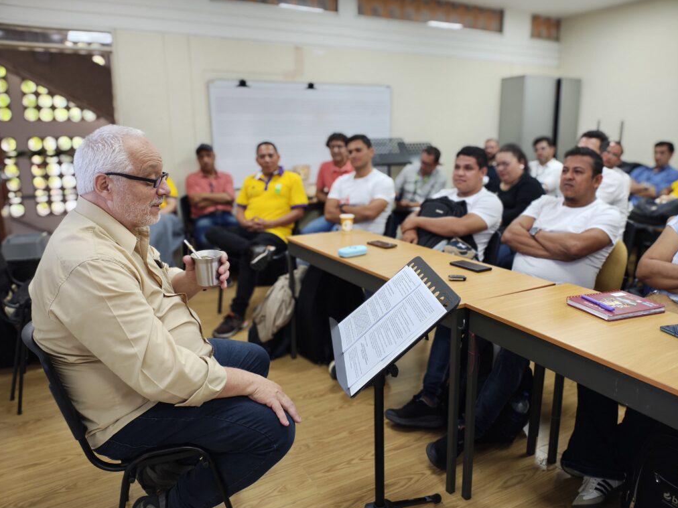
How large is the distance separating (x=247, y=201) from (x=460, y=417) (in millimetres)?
2612

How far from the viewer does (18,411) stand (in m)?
2.33

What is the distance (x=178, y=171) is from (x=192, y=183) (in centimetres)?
35

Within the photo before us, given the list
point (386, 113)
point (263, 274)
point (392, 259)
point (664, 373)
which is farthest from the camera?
point (386, 113)

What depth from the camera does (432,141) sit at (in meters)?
6.30

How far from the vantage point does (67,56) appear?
460cm

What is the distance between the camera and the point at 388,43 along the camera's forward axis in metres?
5.77

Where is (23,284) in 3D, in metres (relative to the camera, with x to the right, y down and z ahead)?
(-1.79, 0.17, 2.75)

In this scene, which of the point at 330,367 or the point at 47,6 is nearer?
the point at 330,367

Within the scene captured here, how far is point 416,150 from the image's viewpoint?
19.8ft

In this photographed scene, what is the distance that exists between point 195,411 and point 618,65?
23.6 feet

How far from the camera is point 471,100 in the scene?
6500mm

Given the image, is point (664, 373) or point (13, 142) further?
point (13, 142)

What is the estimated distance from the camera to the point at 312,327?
9.26ft

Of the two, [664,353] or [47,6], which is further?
[47,6]

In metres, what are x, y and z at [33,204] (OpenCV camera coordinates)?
(-3.07, -0.50, 4.90)

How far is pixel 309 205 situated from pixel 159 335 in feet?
12.6

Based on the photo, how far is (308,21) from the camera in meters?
5.24

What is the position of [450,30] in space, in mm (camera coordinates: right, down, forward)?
(1411, -2830, 6162)

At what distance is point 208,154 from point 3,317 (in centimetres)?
256

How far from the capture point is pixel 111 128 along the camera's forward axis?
1.28 metres

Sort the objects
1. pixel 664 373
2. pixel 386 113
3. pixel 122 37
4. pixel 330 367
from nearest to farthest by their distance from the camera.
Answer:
pixel 664 373 → pixel 330 367 → pixel 122 37 → pixel 386 113

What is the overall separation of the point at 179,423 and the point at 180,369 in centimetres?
18
